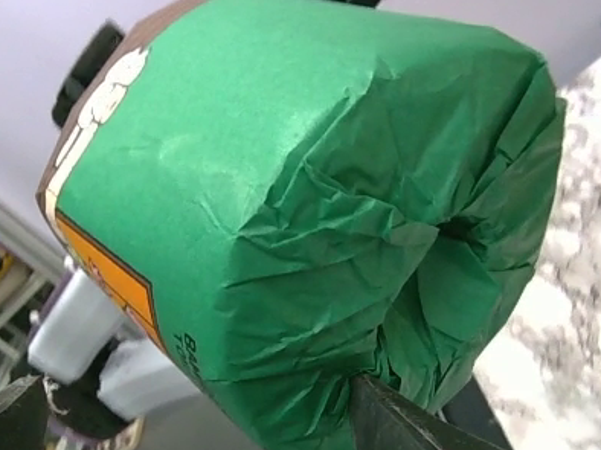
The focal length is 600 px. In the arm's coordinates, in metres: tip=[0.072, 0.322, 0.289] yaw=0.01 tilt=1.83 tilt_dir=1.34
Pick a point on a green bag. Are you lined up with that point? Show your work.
Green bag: pixel (304, 185)
Going straight down, the gripper lands at: (194, 393)
Error right in the image ≈ 0.055 m
Error up in the image ≈ -0.017 m (as if seen from straight overhead; perspective puts the point's pixel above the landing spot)
Image right, in the arm's axes = (cos(yaw), sin(yaw)) = (cos(0.01), sin(0.01)) = (1.000, 0.010)
Image up, in the arm's axes = (-sin(yaw), cos(yaw)) = (-0.010, 1.000)
Move = error right · image right + error up · image up = 0.055 · (1.000, 0.010) + (-0.017) · (-0.010, 1.000) = (0.055, -0.016) m
Target = tip + move = (0.072, 0.322) + (0.055, -0.016) = (0.127, 0.306) m
Length of the move = √(0.055² + (-0.016)²) = 0.057 m
Lined up (within 0.02 m)? 0.057 ≥ 0.02, so no
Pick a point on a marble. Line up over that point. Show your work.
Marble: pixel (589, 379)
Going straight down, the gripper lands at: (194, 393)
Error right in the image ≈ 0.088 m
Error up in the image ≈ 0.193 m
Image right, in the arm's axes = (cos(yaw), sin(yaw)) = (cos(0.01), sin(0.01)) = (1.000, 0.010)
Image up, in the arm's axes = (-sin(yaw), cos(yaw)) = (-0.010, 1.000)
Move = error right · image right + error up · image up = 0.088 · (1.000, 0.010) + 0.193 · (-0.010, 1.000) = (0.086, 0.194) m
Target = tip + move = (0.072, 0.322) + (0.086, 0.194) = (0.158, 0.516) m
Length of the move = √(0.086² + 0.194²) = 0.212 m
Lined up to begin with (within 0.02 m)? 0.212 ≥ 0.02, so no
